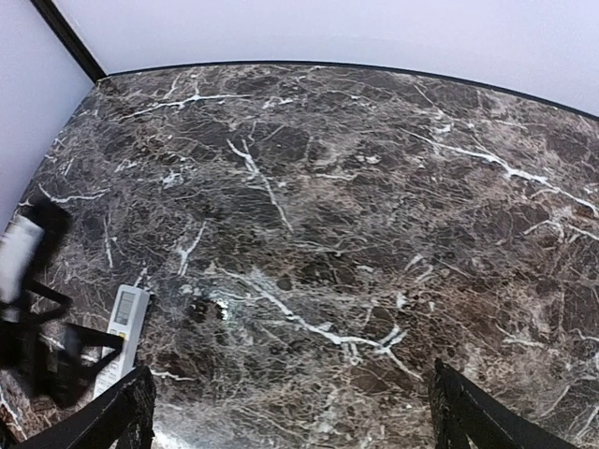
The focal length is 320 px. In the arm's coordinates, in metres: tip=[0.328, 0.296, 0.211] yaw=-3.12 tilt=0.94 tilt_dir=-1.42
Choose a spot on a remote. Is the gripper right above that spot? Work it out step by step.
Remote: pixel (129, 308)
Going straight down, the gripper lands at: (330, 381)
Offset right in the picture ≈ -0.218 m
Offset up in the picture ≈ 0.069 m
Picture right, in the arm's axes = (cos(yaw), sin(yaw)) = (cos(-3.12), sin(-3.12)) = (-1.000, -0.022)
Picture up, in the arm's axes = (-sin(yaw), cos(yaw)) = (0.022, -1.000)
Move = offset right × picture right + offset up × picture up = -0.218 × (-1.000, -0.022) + 0.069 × (0.022, -1.000) = (0.220, -0.064) m
Target = tip + move = (0.328, 0.296) + (0.220, -0.064) = (0.548, 0.232) m
Distance to move = √(0.220² + (-0.064)²) = 0.229 m
Lined up (within 0.02 m)? 0.229 ≥ 0.02, so no
